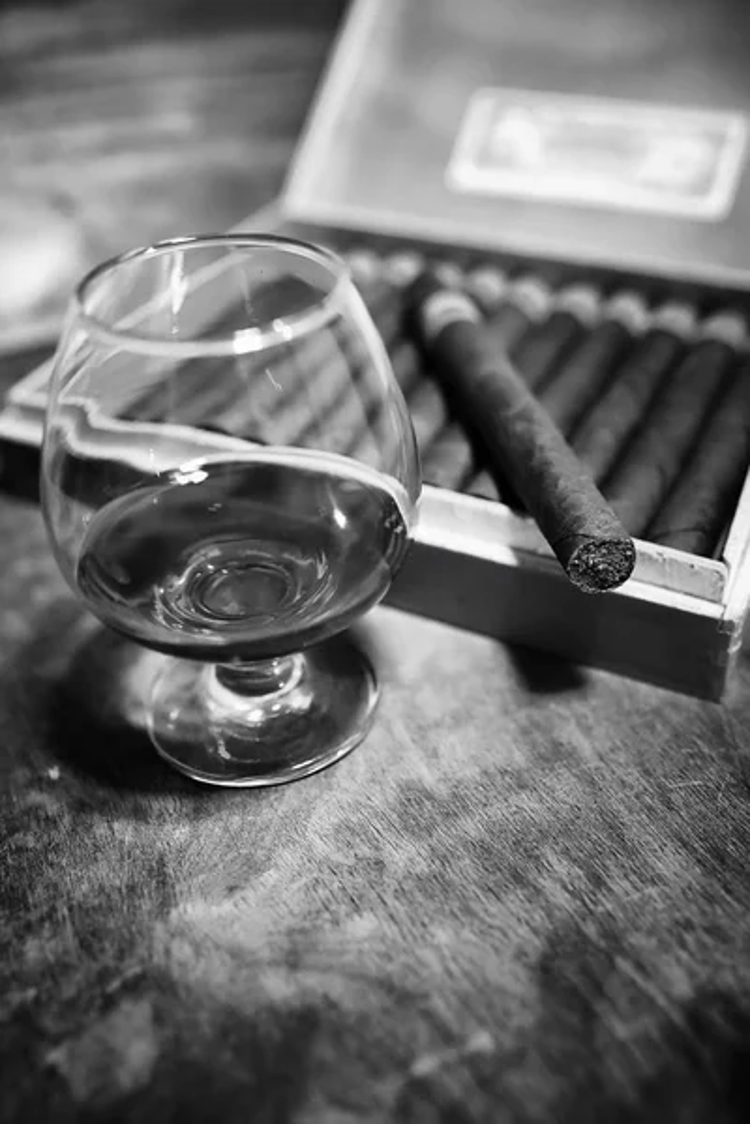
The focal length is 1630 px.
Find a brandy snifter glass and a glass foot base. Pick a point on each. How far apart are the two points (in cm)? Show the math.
Brandy snifter glass: pixel (233, 493), depth ≈ 42.1 cm
Glass foot base: pixel (263, 716), depth ≈ 41.1 cm
Offset across the image ≈ 5.7 cm
Depth offset = 42.1 − 41.1 = 1.0 cm
Distance = √(offset across the image² + depth offset²) = √(5.7² + 1.0²) = 5.8 cm
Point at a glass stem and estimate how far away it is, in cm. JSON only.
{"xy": [259, 677], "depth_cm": 41.5}
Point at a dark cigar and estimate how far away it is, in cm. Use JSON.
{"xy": [524, 441], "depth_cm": 43.3}
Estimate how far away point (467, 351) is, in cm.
48.1
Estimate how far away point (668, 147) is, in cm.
57.3
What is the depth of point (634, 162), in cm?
57.7
